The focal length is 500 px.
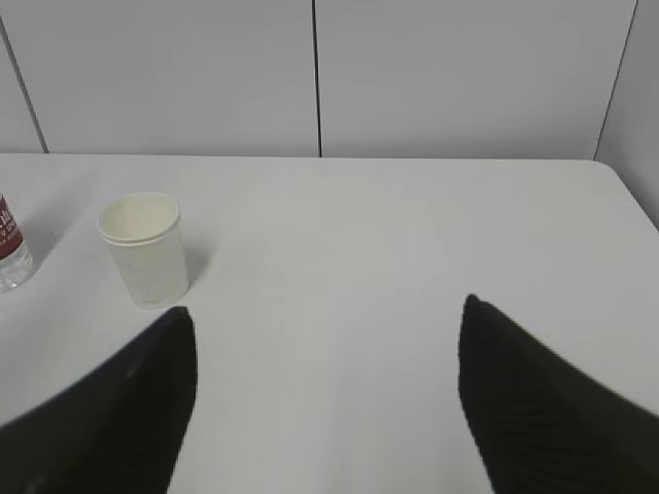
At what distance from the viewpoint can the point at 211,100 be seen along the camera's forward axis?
2.242 feet

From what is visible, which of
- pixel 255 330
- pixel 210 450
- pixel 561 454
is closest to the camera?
pixel 561 454

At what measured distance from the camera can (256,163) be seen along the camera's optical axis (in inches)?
27.32

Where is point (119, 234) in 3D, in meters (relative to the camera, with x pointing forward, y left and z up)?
(0.452, 0.188, -0.006)

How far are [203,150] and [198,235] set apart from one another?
213 mm

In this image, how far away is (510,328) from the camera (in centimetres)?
10.2

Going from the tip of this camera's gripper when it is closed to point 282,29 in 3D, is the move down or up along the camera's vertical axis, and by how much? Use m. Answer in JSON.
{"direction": "up", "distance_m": 0.270}

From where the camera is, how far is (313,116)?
690 mm

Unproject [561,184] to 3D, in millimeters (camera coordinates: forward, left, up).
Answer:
(622, -281, 53)

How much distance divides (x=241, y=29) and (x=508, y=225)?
39.6cm

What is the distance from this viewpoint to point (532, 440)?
8.4 centimetres

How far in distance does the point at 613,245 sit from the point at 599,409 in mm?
513

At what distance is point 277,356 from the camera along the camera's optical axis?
417 millimetres

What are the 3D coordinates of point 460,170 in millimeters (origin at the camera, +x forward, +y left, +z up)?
(661, -169, 75)

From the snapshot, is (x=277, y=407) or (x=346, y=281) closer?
(x=277, y=407)

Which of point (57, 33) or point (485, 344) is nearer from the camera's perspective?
point (485, 344)

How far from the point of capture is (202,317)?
45.6 centimetres

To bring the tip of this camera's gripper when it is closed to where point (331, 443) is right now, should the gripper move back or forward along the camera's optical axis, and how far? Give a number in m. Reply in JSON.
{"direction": "forward", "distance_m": 0.234}

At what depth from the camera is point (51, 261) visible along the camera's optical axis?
1.730 ft

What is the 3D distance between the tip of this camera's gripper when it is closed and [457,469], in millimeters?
268

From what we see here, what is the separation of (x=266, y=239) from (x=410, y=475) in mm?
290

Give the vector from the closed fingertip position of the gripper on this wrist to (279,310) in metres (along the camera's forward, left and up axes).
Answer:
(0.339, 0.046, -0.050)

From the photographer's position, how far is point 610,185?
0.62 m

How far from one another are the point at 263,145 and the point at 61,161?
281 millimetres

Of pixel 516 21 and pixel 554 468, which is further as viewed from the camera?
pixel 516 21

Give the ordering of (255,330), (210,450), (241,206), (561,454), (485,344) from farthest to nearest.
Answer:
(241,206)
(255,330)
(210,450)
(485,344)
(561,454)

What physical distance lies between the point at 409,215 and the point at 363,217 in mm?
52
